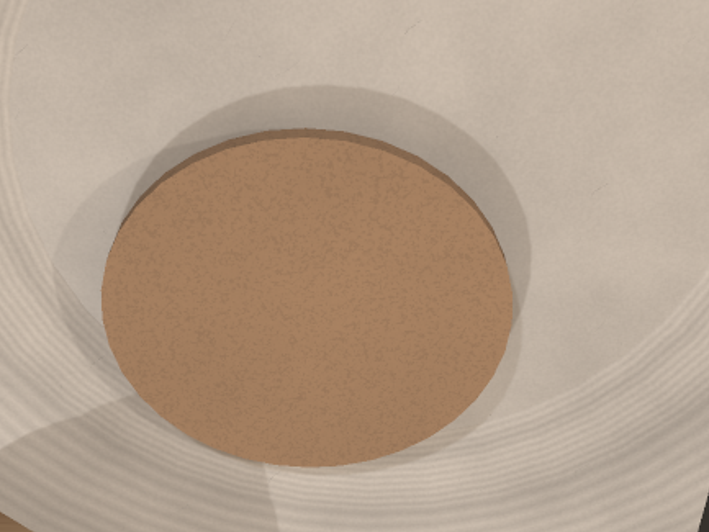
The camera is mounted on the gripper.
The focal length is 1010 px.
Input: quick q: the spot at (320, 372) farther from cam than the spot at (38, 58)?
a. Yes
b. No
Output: a.
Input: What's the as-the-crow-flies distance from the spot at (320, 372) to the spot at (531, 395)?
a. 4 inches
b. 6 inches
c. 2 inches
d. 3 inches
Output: c.
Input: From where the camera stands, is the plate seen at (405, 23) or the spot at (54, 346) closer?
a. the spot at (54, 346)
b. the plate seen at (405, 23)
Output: b.
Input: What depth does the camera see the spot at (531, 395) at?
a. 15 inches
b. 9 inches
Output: b.
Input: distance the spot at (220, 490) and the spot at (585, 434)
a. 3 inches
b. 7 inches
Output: a.
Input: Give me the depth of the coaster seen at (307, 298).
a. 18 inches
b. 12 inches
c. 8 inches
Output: c.
